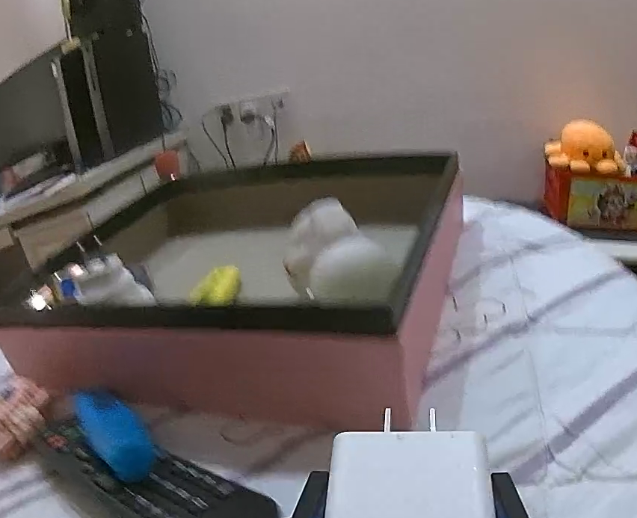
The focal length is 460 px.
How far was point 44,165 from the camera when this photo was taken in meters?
1.549

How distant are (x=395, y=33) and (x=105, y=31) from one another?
814mm

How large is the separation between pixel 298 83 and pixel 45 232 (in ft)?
2.654

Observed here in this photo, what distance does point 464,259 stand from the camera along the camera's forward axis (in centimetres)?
29.7

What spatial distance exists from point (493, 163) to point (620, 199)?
1.283ft

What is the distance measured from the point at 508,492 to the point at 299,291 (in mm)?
180

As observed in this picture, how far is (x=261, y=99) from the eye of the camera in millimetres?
1364

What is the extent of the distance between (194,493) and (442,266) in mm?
170

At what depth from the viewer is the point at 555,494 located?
12.6 centimetres

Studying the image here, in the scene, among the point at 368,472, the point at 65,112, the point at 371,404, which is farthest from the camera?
the point at 65,112

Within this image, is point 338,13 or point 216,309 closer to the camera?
point 216,309

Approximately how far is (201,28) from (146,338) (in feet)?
4.565

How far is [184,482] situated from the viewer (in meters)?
0.147

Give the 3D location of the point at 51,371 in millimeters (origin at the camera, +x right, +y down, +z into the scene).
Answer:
(-167, 56, 245)

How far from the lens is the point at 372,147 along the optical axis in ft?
4.431

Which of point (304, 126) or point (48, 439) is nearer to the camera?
point (48, 439)

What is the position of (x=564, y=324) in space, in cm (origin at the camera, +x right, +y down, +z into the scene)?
(12.6, 3.0, 21.3)

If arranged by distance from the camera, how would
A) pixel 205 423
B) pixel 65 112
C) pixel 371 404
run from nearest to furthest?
pixel 371 404, pixel 205 423, pixel 65 112

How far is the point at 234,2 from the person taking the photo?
125.0cm

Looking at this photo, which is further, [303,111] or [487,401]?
[303,111]

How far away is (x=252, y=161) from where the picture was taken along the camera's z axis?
4.770 feet

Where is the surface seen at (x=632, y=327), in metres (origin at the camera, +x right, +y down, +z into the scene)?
(0.163, 0.029, 0.199)

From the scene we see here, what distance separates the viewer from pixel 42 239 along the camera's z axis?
1.091 m
